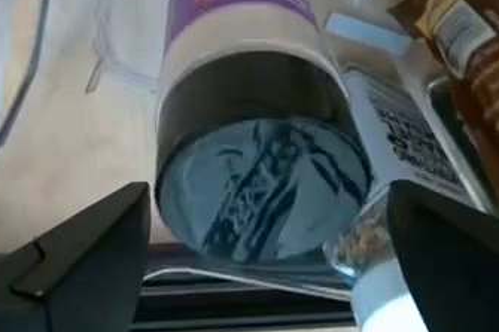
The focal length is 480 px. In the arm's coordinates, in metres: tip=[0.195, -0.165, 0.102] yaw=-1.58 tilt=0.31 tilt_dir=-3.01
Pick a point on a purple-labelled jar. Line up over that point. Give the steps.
Purple-labelled jar: at (256, 115)
Where the gripper would land: (267, 198)
Offset right in the picture ≈ -0.004 m
Offset up in the picture ≈ 0.028 m
Picture right, in the arm's axes = (cos(yaw), sin(yaw)) = (cos(-1.58), sin(-1.58)) = (-0.009, -1.000)
Picture up, in the arm's axes = (-sin(yaw), cos(yaw)) = (1.000, -0.009)
Move = offset right × picture right + offset up × picture up = -0.004 × (-0.009, -1.000) + 0.028 × (1.000, -0.009) = (0.028, 0.004) m
Goal = tip + move = (0.195, -0.165) + (0.028, 0.004) = (0.223, -0.161) m
Length of the move = √(0.028² + 0.004²) = 0.028 m
Lined up to begin with (within 0.02 m)? 0.028 ≥ 0.02, so no
